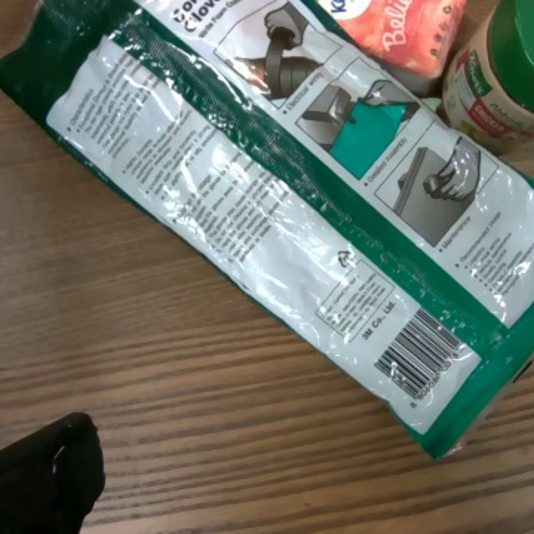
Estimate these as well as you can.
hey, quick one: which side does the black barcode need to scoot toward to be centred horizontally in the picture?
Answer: left
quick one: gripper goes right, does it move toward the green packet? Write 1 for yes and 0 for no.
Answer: 1
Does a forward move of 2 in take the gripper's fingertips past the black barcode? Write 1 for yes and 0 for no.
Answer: 0
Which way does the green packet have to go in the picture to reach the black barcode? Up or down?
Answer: down
